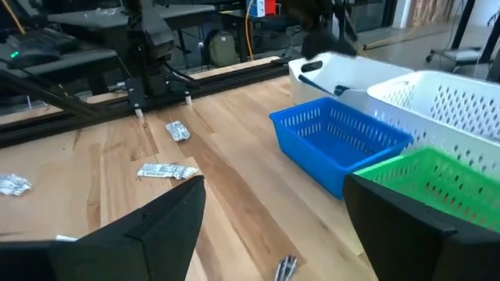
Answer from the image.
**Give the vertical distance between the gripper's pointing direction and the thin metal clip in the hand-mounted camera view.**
down: 0.130m

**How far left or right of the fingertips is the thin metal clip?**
right: 0.018m

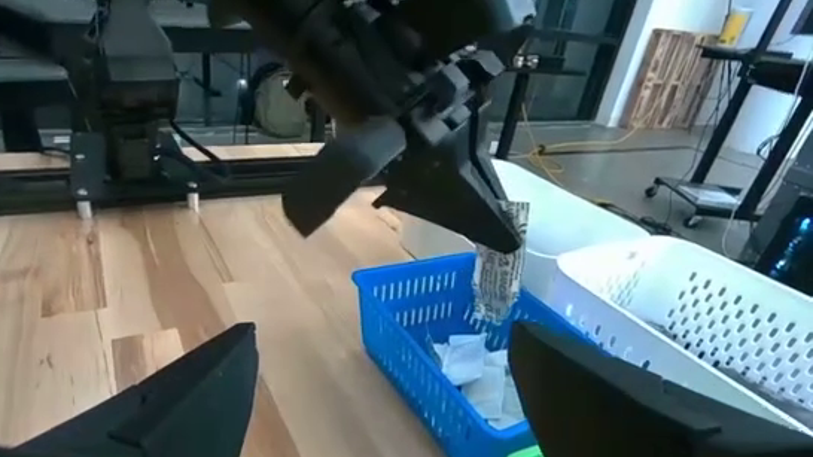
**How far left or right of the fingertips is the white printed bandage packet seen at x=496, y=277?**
right: 0.071m

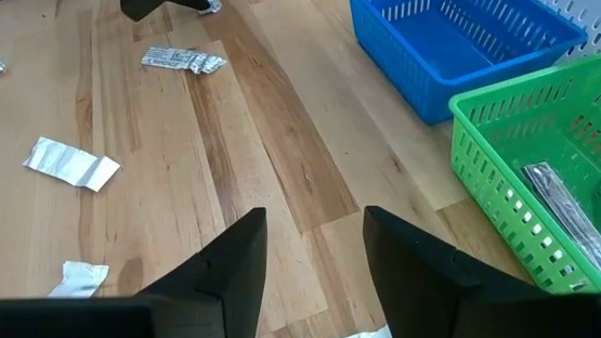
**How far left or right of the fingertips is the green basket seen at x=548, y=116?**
right: 0.170m

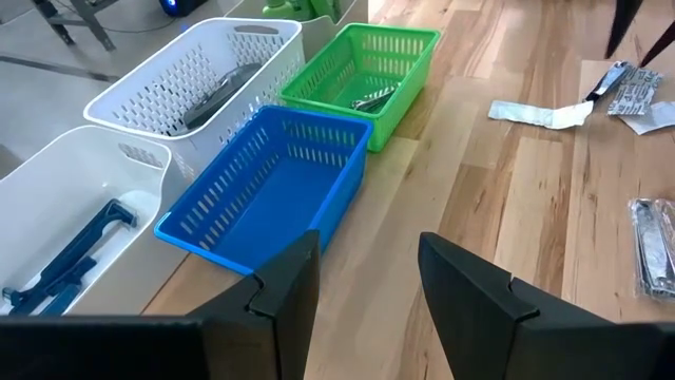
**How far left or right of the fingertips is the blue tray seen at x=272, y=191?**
left: 0.073m

